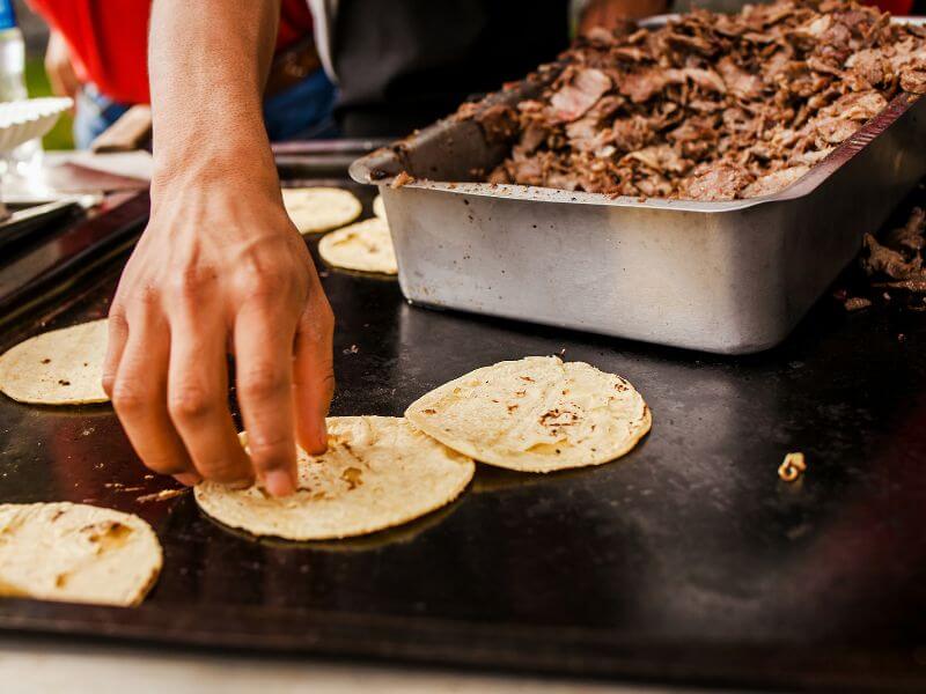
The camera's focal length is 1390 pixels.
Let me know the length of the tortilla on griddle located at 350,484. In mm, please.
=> It's about 135 millimetres long.
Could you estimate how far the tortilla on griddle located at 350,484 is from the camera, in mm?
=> I'd say 721 millimetres.
